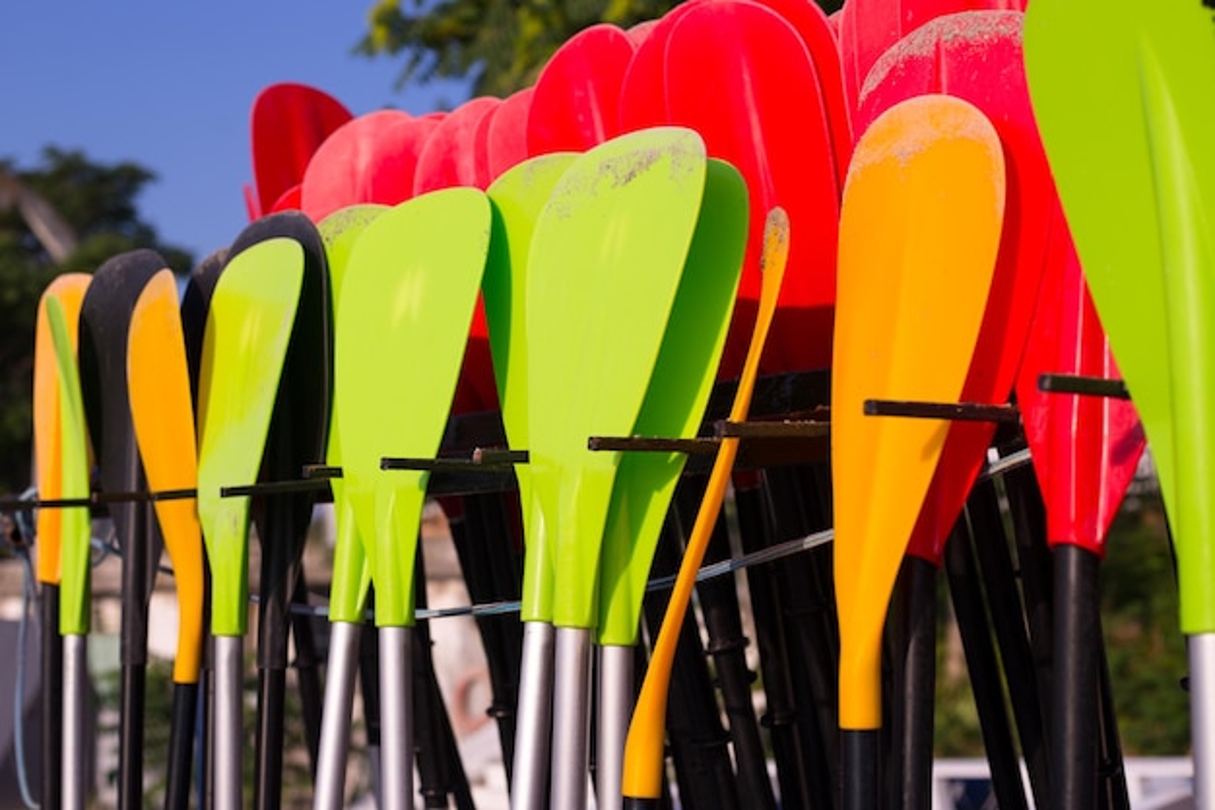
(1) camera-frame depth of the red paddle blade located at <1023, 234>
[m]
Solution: 2.13
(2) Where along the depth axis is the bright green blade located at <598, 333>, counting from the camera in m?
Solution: 2.33
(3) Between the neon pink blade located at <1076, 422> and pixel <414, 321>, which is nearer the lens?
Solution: neon pink blade located at <1076, 422>
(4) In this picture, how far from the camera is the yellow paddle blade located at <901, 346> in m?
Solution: 2.11
